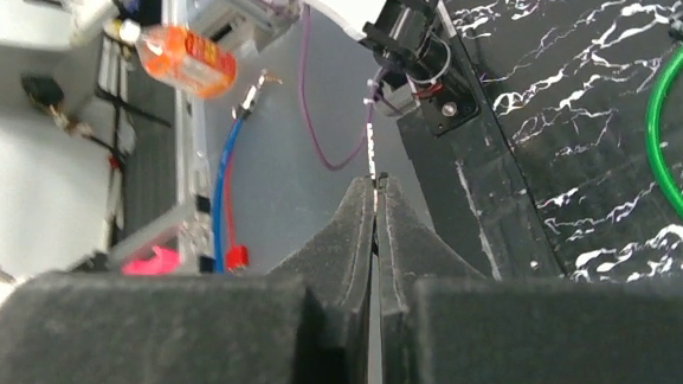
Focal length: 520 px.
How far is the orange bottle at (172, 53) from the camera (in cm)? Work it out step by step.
Real size ≈ 20.3 cm
Edges: (119, 31), (234, 79)
Apparent size = √((234 − 119)² + (79 − 31)²) = 125 px
Depth = focal length × real size / apparent size = 520 × 20.3 / 125 = 84.4 cm
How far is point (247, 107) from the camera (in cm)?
87.9
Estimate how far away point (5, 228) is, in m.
2.080
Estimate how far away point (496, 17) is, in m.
0.664
